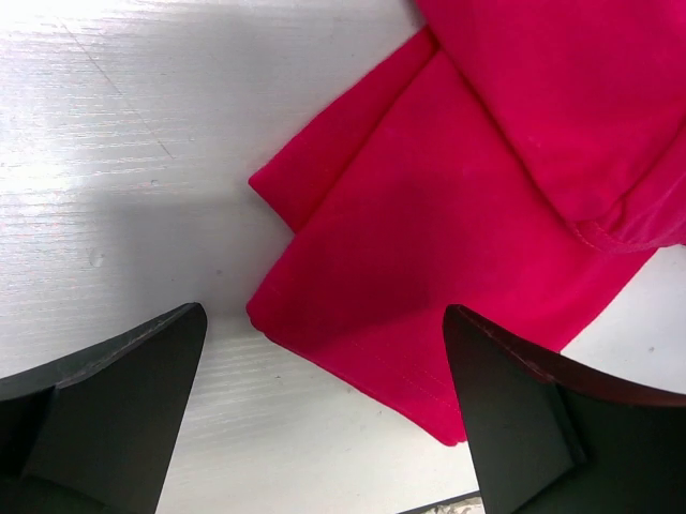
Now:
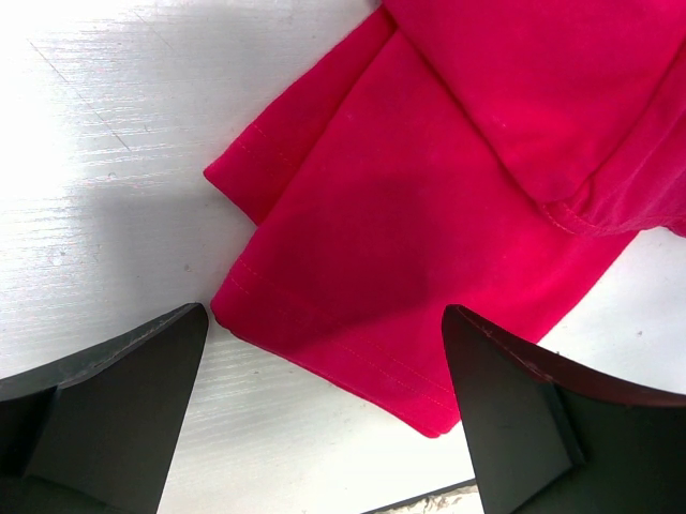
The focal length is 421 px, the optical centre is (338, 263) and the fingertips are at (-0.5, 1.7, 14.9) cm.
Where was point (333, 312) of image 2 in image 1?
[359, 318]
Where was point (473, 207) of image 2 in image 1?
[502, 221]
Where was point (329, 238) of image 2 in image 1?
[363, 245]
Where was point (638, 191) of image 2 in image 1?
[668, 211]
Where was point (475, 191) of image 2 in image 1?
[505, 206]
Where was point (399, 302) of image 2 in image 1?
[422, 309]
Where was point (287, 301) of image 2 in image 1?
[317, 306]
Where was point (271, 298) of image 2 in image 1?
[303, 303]
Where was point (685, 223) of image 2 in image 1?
out of view
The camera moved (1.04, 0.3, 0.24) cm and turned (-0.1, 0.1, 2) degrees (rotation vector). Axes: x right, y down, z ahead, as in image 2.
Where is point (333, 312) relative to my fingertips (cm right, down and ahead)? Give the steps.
Match in image 1: (359, 318)
Lens distortion: small
Without the rotation = (359, 318) rotated by (0.1, -0.1, -2) degrees = (360, 316)
Parallax in x = 360 − 333 = 27 px
Pixels from centre = 360 − 338 = 22 px
Depth = (focal length × move right − pixels from centre × move ahead) / parallax = (421 × 1.04 − 22 × 0.24) / 27 = (437.84 − 5.28) / 27 = 432.56 / 27 = 16.0 cm
Right of the camera = (x − centre x) × depth / focal length = (333 − 338) × 16.0 / 421 = -0.2 cm
Down from the camera = (y − centre y) × depth / focal length = (312 − 263) × 16.0 / 421 = 1.9 cm
From the fingertips = (right, down, depth) − fingertips = (-0.2, 1.9, 16.0) − (-0.5, 1.7, 14.9) = (0.3, 0.2, 1.1) cm
Between the fingers? maybe
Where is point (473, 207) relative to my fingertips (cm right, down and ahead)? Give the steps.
Match in image 1: (502, 221)
Lens distortion: small
Without the rotation = (502, 221) rotated by (0.1, -0.1, -2) degrees = (500, 215)
Parallax in x = 500 − 473 = 27 px
Pixels from centre = 500 − 338 = 162 px
Depth = (focal length × move right − pixels from centre × move ahead) / parallax = (421 × 1.04 − 162 × 0.24) / 27 = (437.84 − 38.88) / 27 = 398.96 / 27 = 14.8 cm
Right of the camera = (x − centre x) × depth / focal length = (473 − 338) × 14.8 / 421 = 4.7 cm
Down from the camera = (y − centre y) × depth / focal length = (207 − 263) × 14.8 / 421 = -2.0 cm
From the fingertips = (right, down, depth) − fingertips = (4.7, -2.0, 14.8) − (-0.5, 1.7, 14.9) = (5.2, -3.7, -0.1) cm
Between the fingers? no
